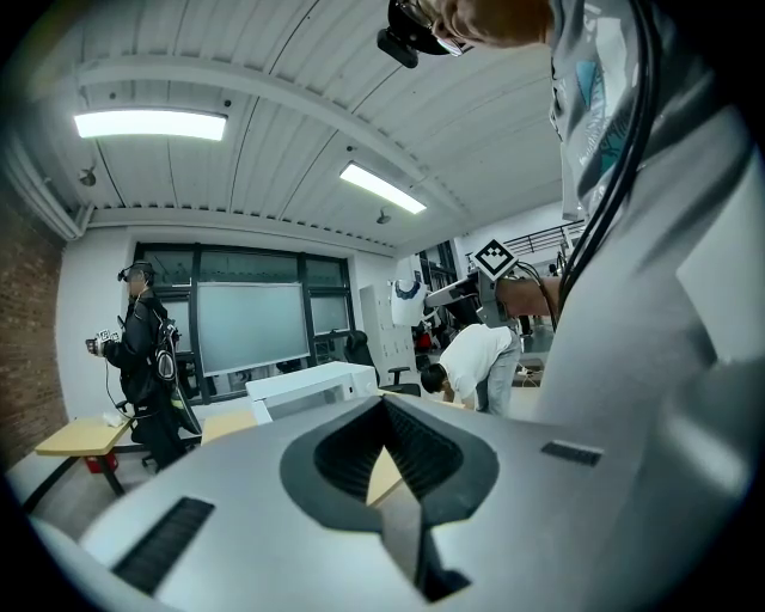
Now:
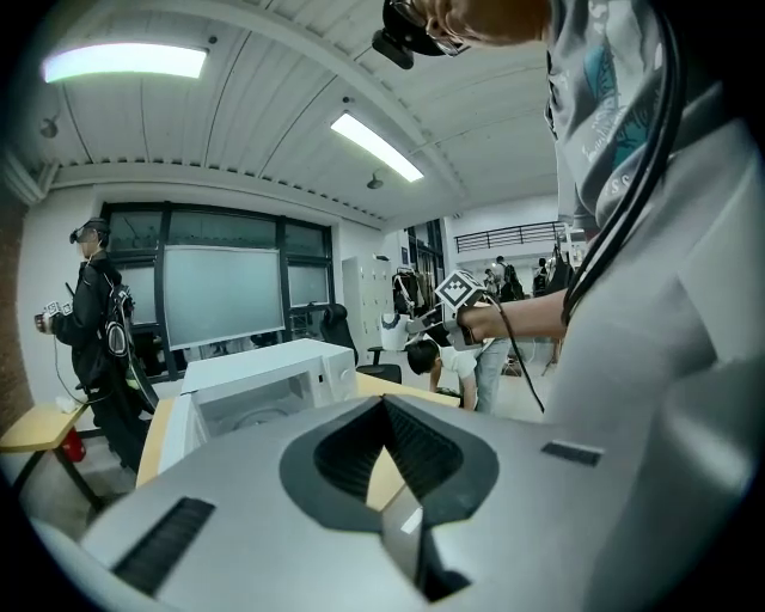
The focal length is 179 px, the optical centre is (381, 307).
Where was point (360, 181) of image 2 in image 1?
[370, 217]
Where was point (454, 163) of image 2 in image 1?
[453, 190]
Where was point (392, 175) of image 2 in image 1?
[398, 210]
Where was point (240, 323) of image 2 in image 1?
[268, 351]
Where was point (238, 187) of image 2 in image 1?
[261, 229]
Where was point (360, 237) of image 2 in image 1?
[374, 266]
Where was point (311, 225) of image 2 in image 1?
[329, 258]
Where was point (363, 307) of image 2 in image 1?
[382, 332]
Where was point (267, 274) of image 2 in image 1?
[291, 305]
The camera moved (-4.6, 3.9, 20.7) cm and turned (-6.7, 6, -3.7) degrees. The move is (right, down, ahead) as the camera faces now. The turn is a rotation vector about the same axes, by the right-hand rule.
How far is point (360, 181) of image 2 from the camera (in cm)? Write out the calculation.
In image 1: (370, 217)
Lens distortion: too large to triangulate
Depth ≈ 223.4 cm
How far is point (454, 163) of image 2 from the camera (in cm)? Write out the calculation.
In image 1: (453, 190)
Lens distortion: too large to triangulate
Depth ≈ 189.0 cm
